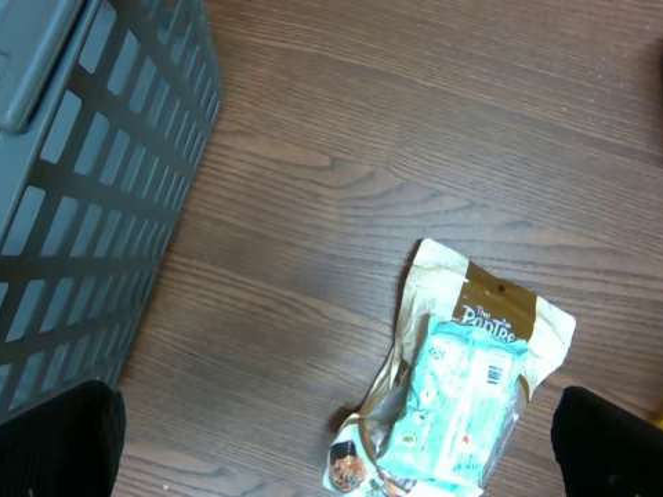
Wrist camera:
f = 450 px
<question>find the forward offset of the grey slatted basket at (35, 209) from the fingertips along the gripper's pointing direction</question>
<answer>88 mm</answer>
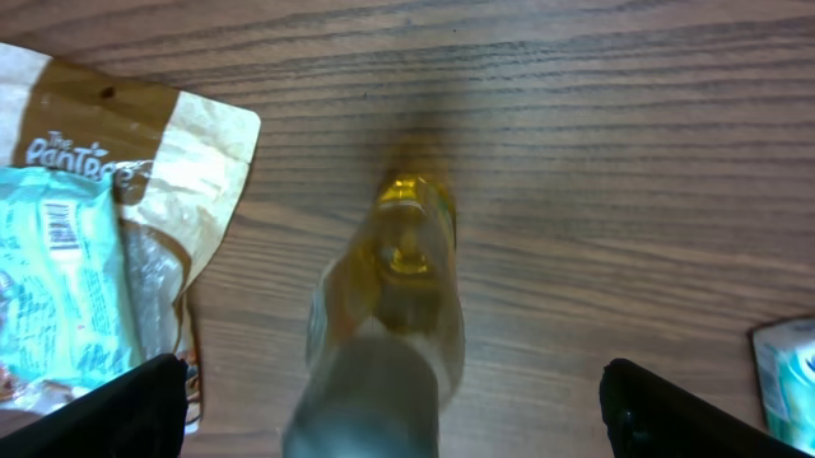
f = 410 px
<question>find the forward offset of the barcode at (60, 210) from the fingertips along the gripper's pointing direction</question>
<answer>107 mm</answer>
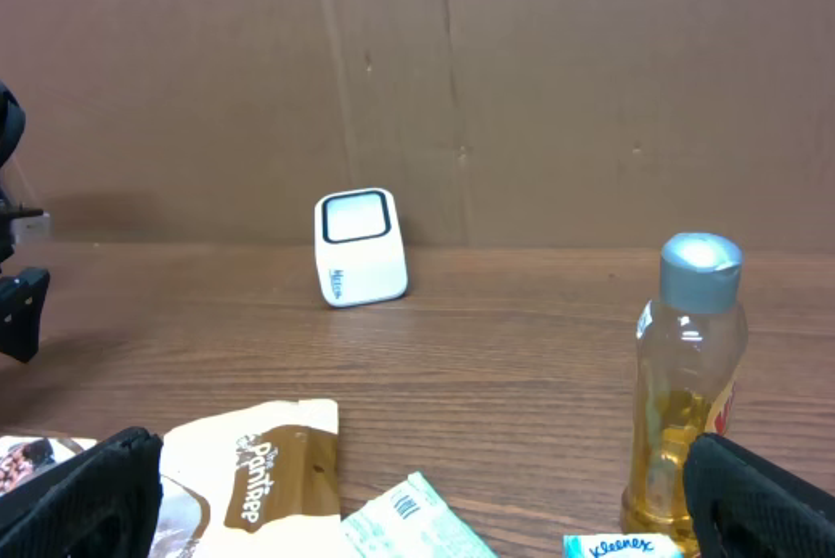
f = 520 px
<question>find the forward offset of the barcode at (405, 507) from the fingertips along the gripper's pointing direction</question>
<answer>134 mm</answer>
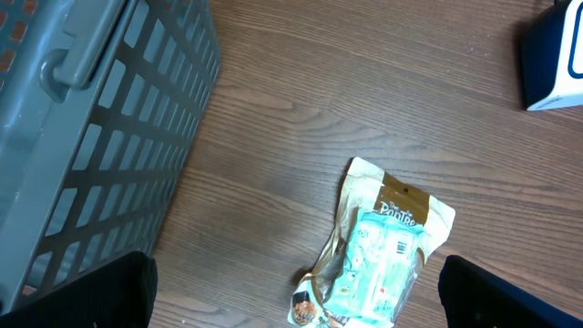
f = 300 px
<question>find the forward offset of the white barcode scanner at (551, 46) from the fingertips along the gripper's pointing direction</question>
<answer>298 mm</answer>
